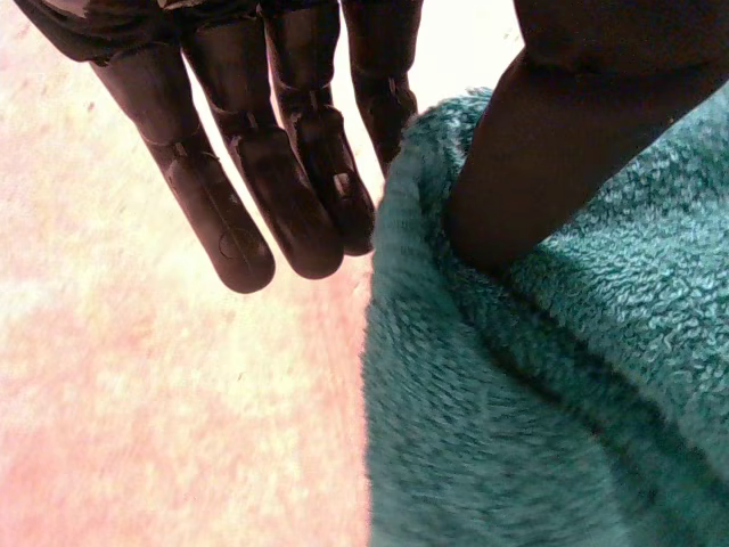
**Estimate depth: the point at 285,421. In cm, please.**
62.4cm or so.

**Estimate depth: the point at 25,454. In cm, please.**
54.0cm or so.

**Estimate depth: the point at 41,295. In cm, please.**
57.8cm or so.

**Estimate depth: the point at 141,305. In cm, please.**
60.7cm or so.

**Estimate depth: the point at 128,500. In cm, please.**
55.7cm or so.

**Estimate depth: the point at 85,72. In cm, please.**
65.1cm or so.

